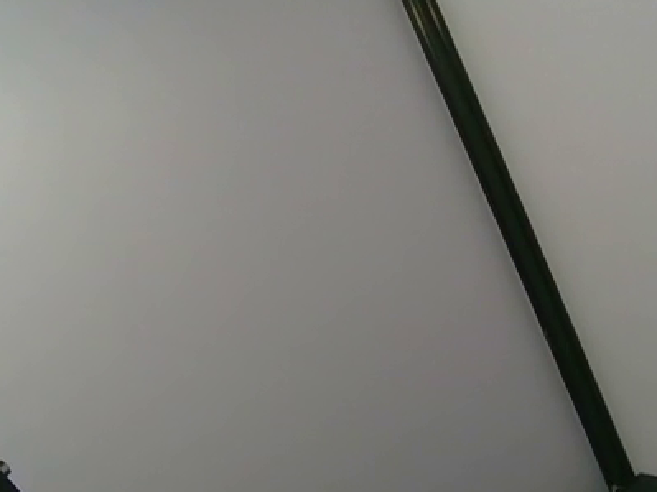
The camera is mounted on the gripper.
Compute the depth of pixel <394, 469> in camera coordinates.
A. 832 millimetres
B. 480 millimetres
A
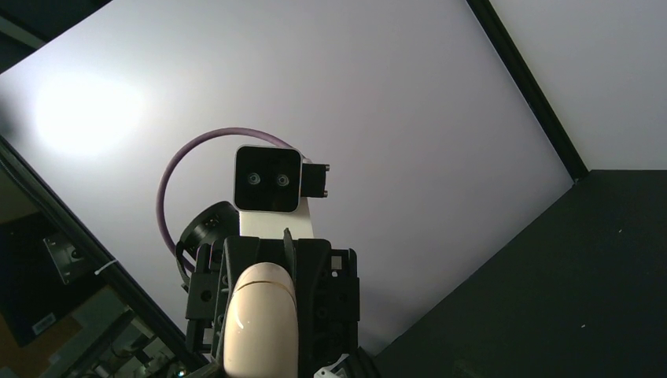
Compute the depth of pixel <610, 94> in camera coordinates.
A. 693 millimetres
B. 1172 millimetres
A
